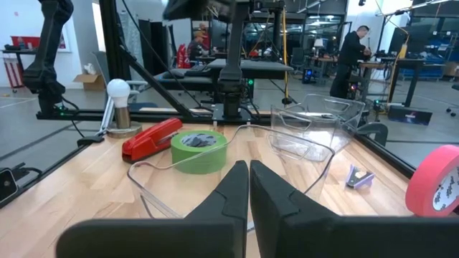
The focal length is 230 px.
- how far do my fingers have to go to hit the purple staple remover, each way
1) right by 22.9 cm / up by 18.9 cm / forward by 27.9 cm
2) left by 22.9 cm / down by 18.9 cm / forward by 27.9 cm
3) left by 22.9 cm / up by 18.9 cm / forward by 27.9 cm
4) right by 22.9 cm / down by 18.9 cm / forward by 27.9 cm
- 4) right by 22.9 cm / down by 18.9 cm / forward by 27.9 cm
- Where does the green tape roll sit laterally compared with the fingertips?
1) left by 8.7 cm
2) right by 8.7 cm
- 1) left by 8.7 cm
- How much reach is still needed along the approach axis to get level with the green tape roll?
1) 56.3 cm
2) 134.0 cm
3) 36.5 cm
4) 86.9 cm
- 3) 36.5 cm
